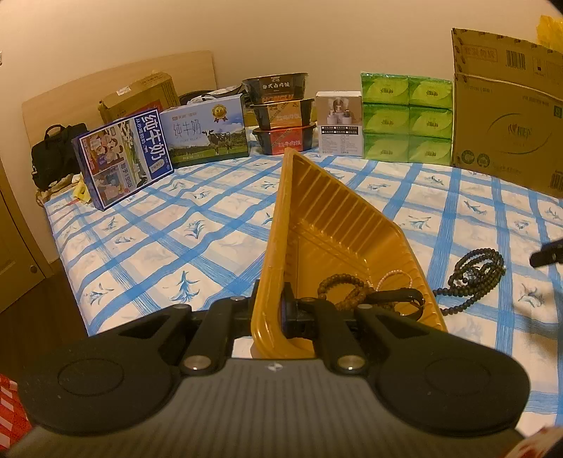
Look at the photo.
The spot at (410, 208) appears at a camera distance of forty-six centimetres.
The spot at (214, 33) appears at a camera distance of one hundred forty-seven centimetres.
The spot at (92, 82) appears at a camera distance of one hundred four centimetres.
